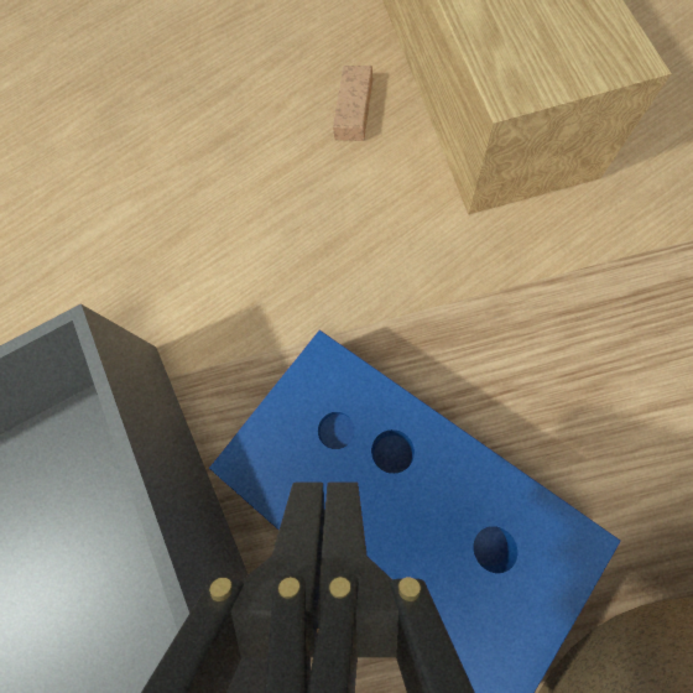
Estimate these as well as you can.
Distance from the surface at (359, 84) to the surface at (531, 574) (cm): 32.3 cm
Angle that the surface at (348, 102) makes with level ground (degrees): 0°
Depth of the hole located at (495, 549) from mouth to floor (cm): 1.8 cm
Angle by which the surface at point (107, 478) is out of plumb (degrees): 90°
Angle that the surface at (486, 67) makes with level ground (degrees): 0°
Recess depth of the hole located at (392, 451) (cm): 2.8 cm
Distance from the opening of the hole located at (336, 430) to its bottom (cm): 0.7 cm
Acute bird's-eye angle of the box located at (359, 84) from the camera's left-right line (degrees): 83°
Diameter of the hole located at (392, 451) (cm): 2.1 cm
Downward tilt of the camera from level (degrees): 71°
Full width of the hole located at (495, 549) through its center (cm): 1.9 cm
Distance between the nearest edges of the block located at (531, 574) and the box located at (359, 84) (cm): 15.9 cm
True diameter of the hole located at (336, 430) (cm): 1.9 cm
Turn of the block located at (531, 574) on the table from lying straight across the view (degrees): 37°
